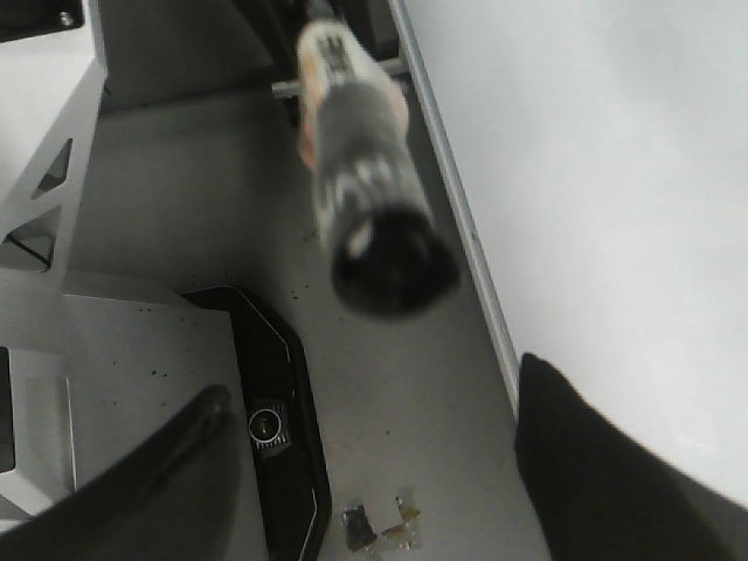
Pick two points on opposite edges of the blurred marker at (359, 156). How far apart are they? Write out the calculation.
Actual span ≈ 2.1 cm
Opposite edges: (311, 172), (407, 142)
Span in the image = √((407 - 311)² + (172 - 142)²) = 101 px
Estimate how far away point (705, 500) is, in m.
0.071
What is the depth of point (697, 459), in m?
0.318
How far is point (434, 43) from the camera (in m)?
0.491
